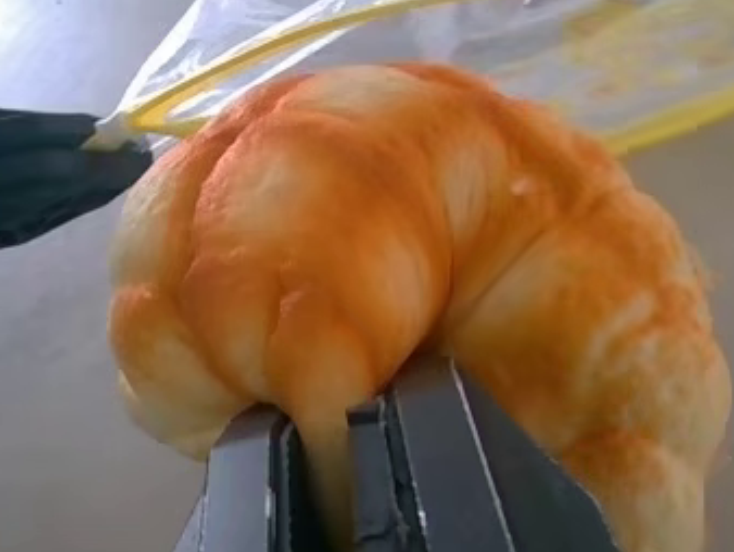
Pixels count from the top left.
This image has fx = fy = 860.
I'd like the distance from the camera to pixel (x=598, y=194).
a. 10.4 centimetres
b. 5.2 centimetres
a
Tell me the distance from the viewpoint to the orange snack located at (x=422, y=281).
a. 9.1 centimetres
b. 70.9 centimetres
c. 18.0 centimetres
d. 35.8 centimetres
a
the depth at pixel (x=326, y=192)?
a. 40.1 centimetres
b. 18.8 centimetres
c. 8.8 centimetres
c
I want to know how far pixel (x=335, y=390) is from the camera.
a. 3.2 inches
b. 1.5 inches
a
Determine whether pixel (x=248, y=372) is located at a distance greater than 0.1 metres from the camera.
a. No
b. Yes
a
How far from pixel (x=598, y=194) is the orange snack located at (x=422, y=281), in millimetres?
26 millimetres.
